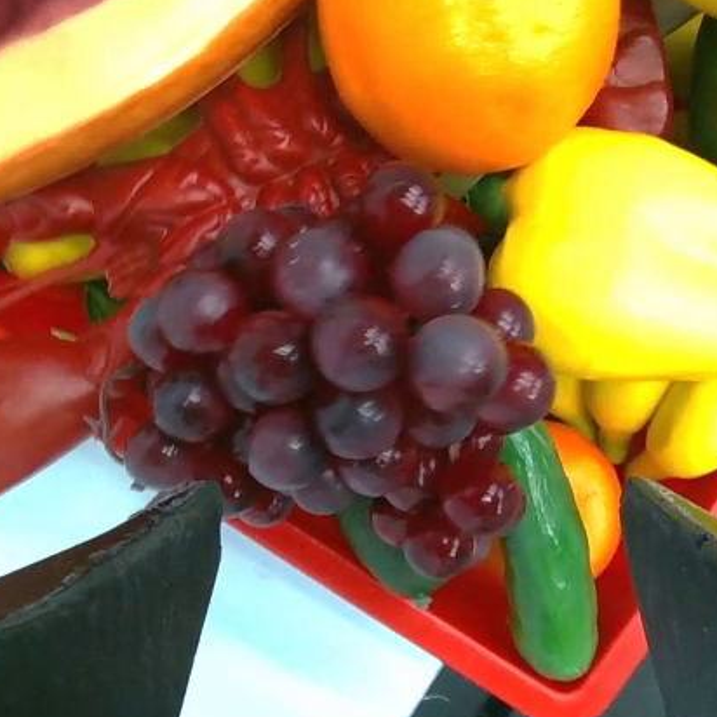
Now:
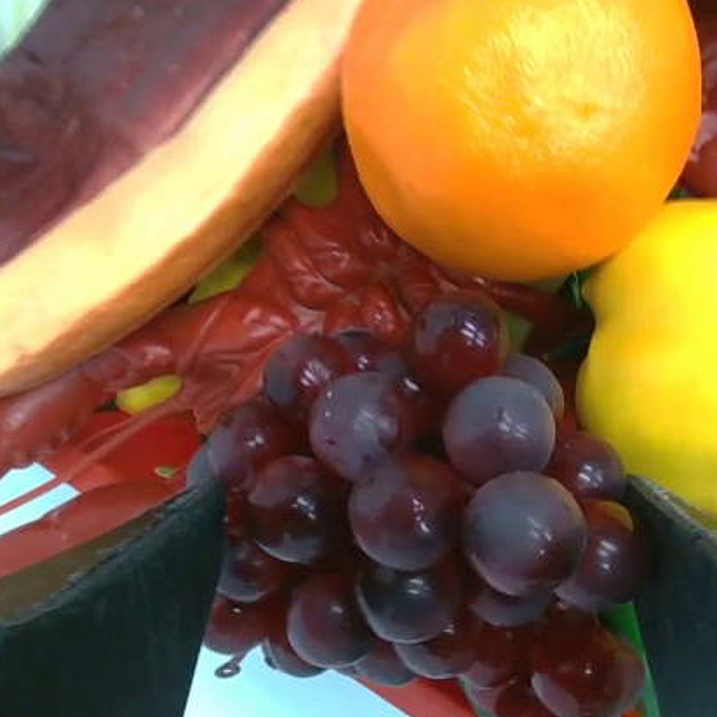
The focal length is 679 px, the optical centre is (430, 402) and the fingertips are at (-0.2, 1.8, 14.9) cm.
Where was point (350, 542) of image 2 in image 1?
[312, 371]
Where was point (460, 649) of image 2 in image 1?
[395, 470]
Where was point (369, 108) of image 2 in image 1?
out of view
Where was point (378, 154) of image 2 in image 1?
[359, 36]
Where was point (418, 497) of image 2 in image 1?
[376, 328]
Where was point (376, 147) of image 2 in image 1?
[358, 29]
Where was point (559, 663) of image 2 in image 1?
[465, 489]
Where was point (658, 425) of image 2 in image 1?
[555, 302]
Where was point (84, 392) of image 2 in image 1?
out of view
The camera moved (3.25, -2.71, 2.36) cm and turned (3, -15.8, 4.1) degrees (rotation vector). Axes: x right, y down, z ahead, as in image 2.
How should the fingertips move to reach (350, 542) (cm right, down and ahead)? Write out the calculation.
Match in image 1: (312, 371)
Lens distortion: small
Corrected for the turn = (312, 371) rotated by (-3, 15.8, -4.1) degrees = (500, 409)
Shift in x = 500 - 350 = 150 px
Pixels from centre = 500 - 430 = 70 px
Depth = (focal length * move right - pixels from centre * move ahead) / shift = (679 * 3.25 - 70 * 2.36) / 150 = (2206.75 - 165.2) / 150 = 2041.55 / 150 = 13.6 cm
Right of the camera = (x - centre x) * depth / focal length = (350 - 430) * 13.6 / 679 = -1.6 cm
Down from the camera = (y - centre y) * depth / focal length = (542 - 402) * 13.6 / 679 = 2.8 cm
From the fingertips = (right, down, depth) - fingertips = (-1.6, 2.8, 13.6) - (-0.2, 1.8, 14.9) = (-1.4, 1.0, -1.3) cm
Would the fingertips close on that exact spot? yes
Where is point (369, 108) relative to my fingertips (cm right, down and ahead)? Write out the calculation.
Match in image 1: out of view, so can't triangulate
Depth by eye ≈ 13.7 cm
Right of the camera = (x - centre x) * depth / focal length = (369 - 430) * 13.7 / 679 = -1.2 cm
Down from the camera = (y - centre y) * depth / focal length = (108 - 402) * 13.7 / 679 = -5.9 cm
From the fingertips = (right, down, depth) - fingertips = (-1.2, -5.9, 13.7) - (-0.2, 1.8, 14.9) = (-1.0, -7.7, -1.2) cm
Would the fingertips close on that exact spot? no
